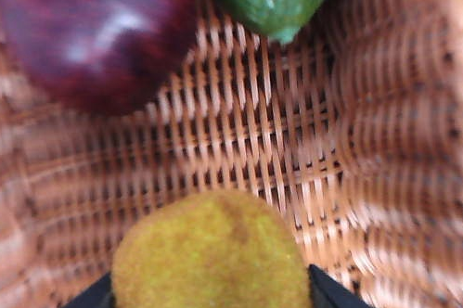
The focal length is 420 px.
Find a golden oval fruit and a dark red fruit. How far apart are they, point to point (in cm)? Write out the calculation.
Golden oval fruit: pixel (214, 307), depth ~ 9.2 cm
Dark red fruit: pixel (94, 23), depth ~ 11.6 cm
Gap across the image ~ 7.8 cm
Depth gap = 11.6 - 9.2 = 2.4 cm
Total distance = sqrt(gap across the image**2 + depth gap**2) = sqrt(7.8**2 + 2.4**2) = 8.2 cm
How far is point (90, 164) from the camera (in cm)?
17.9
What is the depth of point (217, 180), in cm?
17.5
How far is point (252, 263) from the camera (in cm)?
9.6
